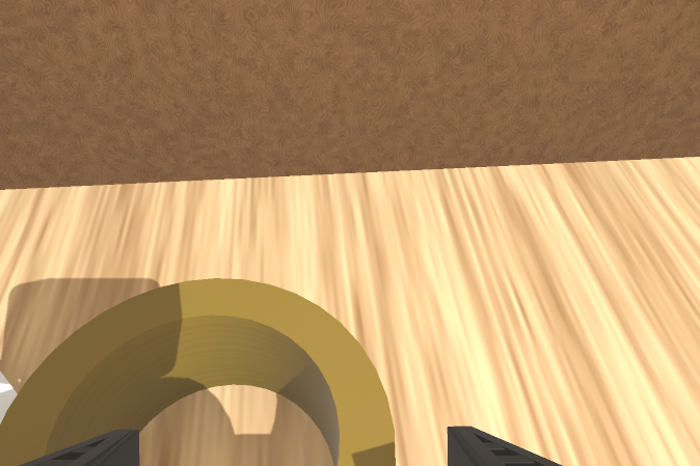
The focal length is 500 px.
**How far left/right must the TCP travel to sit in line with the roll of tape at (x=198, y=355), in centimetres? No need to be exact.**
Maybe 4 cm to the left.

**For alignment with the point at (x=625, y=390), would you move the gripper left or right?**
Going by the photo, right.

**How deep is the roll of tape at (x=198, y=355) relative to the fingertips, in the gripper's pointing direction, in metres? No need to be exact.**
0.04 m along the approach axis.

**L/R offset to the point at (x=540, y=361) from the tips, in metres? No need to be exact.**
Best guess: 0.09 m to the right.

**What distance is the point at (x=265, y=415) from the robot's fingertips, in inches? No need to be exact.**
Around 2 in to the point at (x=265, y=415).

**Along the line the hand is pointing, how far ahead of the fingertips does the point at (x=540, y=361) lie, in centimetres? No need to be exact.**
7 cm in the pointing direction.

